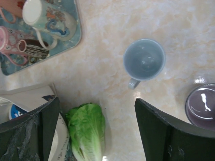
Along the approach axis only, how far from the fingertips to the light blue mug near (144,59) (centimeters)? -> 19.9 cm
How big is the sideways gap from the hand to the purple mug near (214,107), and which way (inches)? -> right by 9.9 in
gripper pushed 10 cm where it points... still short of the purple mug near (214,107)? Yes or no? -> no
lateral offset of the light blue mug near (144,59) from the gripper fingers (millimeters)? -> right by 114 mm
